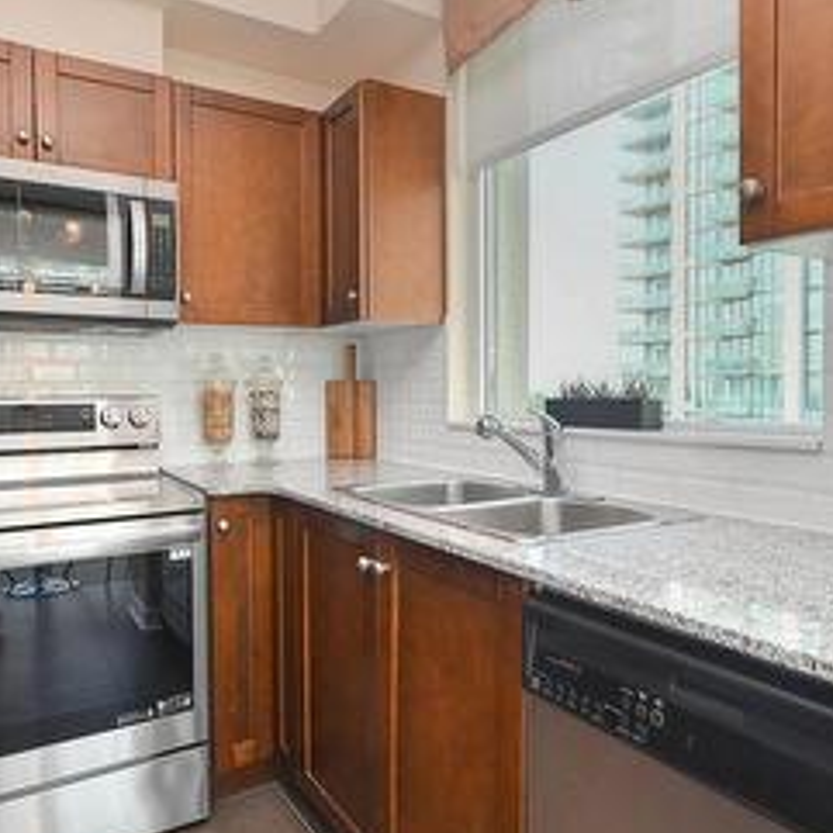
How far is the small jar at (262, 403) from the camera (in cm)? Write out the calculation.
Edge pixels: (267, 358), (261, 448)
Real span ≈ 33.6 cm
Apparent span = sqrt((267 - 261)^2 + (448 - 358)^2) = 90 px
Focal length ≈ 740 px
Distance = focal length * real span / apparent span = 740 * 33.6 / 90 = 276.3 cm
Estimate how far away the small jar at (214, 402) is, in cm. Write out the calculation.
Edge pixels: (218, 353), (217, 450)
Real span ≈ 34.7 cm
Apparent span = sqrt((218 - 217)^2 + (450 - 353)^2) = 97 px
Distance = focal length * real span / apparent span = 740 * 34.7 / 97 = 264.7 cm
